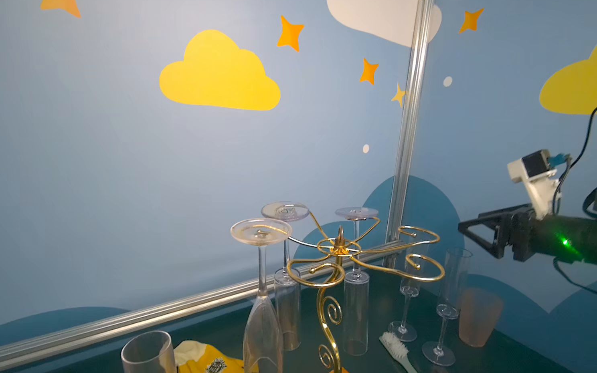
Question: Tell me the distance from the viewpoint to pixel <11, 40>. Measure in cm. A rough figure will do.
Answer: Pixel <11, 40> sits about 45 centimeters away.

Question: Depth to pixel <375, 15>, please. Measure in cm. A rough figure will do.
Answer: Looks like 77 centimeters.

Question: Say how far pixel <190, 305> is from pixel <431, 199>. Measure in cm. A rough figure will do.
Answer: It comes to 76 centimeters.

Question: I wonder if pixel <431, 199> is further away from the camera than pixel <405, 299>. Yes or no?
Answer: yes

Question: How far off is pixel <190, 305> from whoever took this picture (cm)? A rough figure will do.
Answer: About 61 centimeters.

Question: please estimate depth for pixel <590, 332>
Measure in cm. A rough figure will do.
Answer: The camera is 53 centimeters from pixel <590, 332>.

